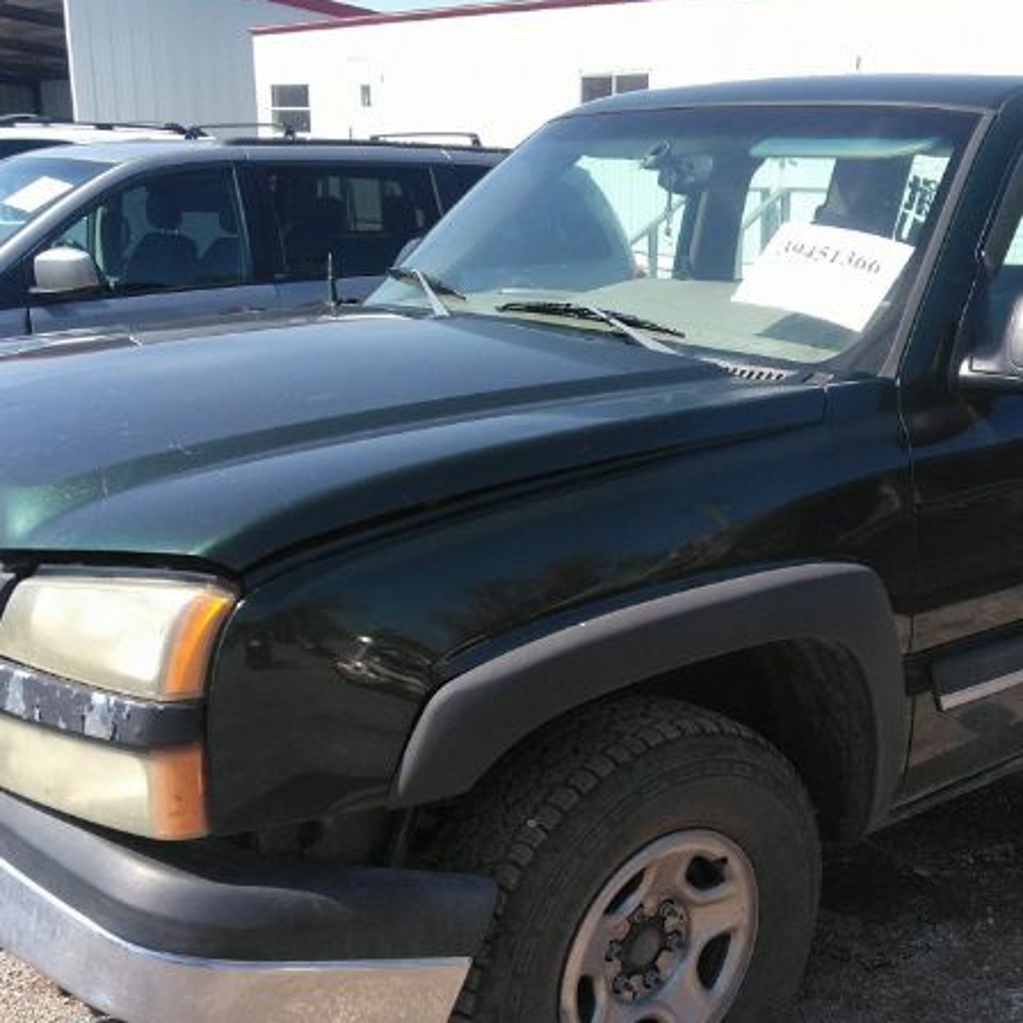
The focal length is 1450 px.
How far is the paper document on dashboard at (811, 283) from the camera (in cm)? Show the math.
Edge pixels: (745, 266), (885, 300)
True size ~ 29.4 cm
Size in the image = sqrt((885 - 745)**2 + (300 - 266)**2) = 144 px
Depth = focal length * true size / size in the image = 1450 * 29.4 / 144 = 296.0 cm
